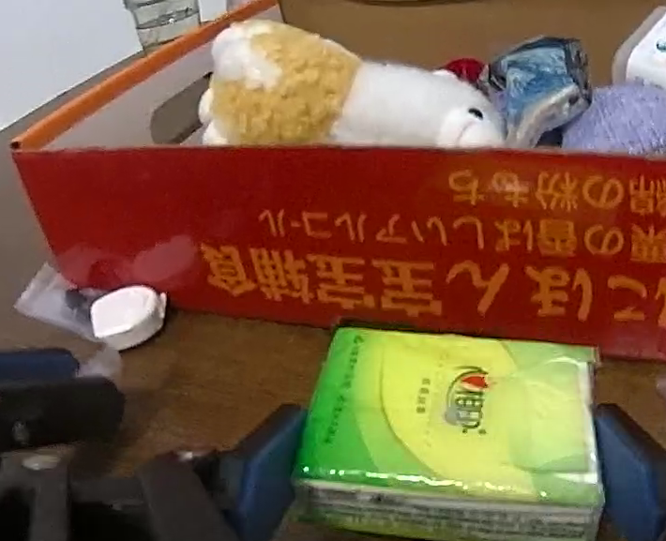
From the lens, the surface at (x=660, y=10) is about 12.4 inches away.
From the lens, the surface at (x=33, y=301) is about 11.2 inches away.
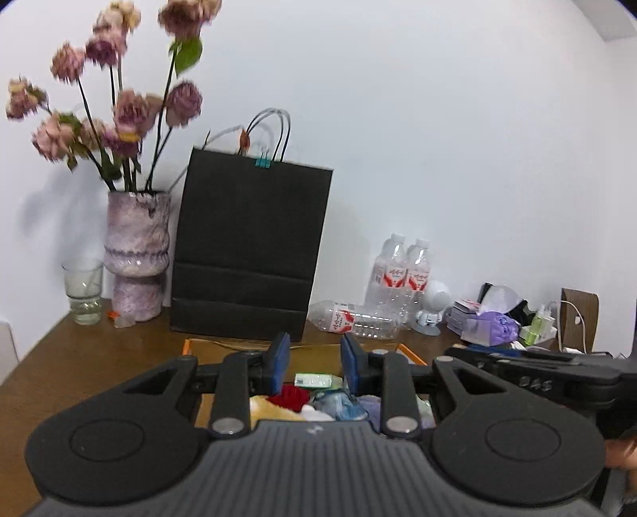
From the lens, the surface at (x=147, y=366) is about 15.1 inches away.
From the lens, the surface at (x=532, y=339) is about 28.7 inches away.
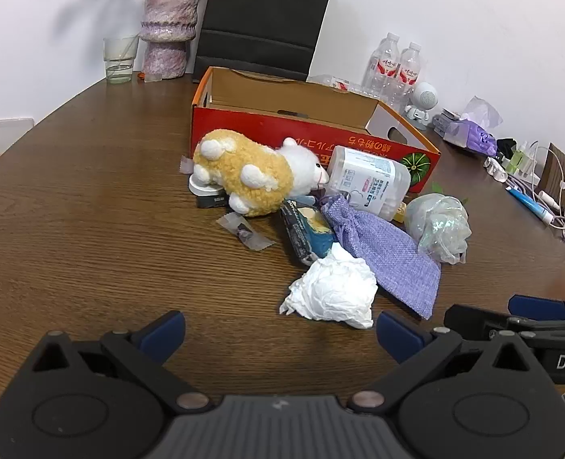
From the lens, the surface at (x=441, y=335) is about 3.5 inches away.
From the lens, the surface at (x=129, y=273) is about 8.3 inches away.
